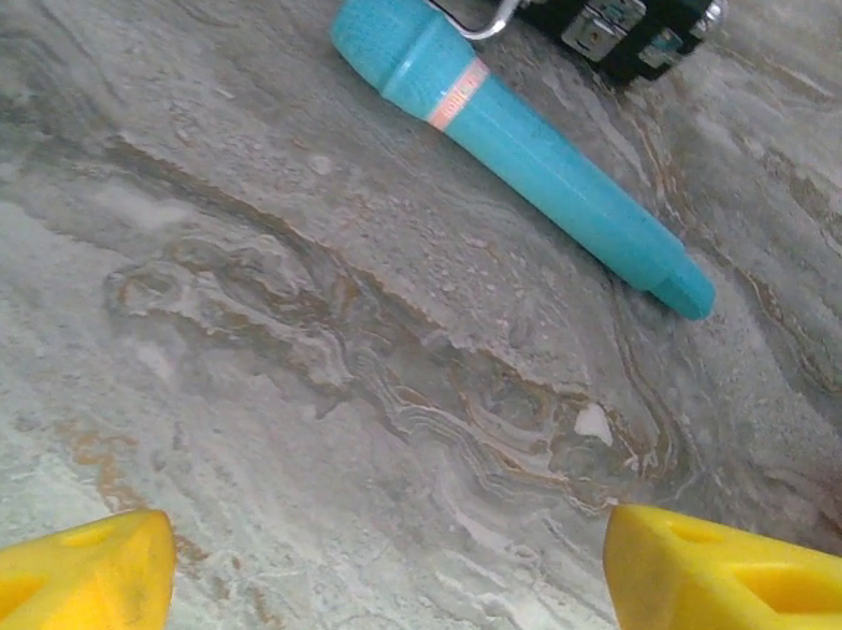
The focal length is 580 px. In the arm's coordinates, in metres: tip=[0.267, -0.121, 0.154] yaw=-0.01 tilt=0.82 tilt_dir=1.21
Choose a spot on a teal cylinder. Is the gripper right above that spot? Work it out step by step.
Teal cylinder: pixel (519, 154)
Where the gripper would land: (259, 521)
Gap right in the picture ≈ 0.104 m
Gap up in the picture ≈ 0.162 m
Picture right, in the arm's axes = (cos(yaw), sin(yaw)) = (cos(-0.01), sin(-0.01)) = (1.000, -0.010)
Picture up, in the arm's axes = (-sin(yaw), cos(yaw)) = (0.010, 1.000)
Move = gap right × picture right + gap up × picture up = 0.104 × (1.000, -0.010) + 0.162 × (0.010, 1.000) = (0.106, 0.161) m
Target = tip + move = (0.267, -0.121) + (0.106, 0.161) = (0.373, 0.040) m
Distance to move = √(0.106² + 0.161²) = 0.193 m
Lined up (within 0.02 m)? 0.193 ≥ 0.02, so no
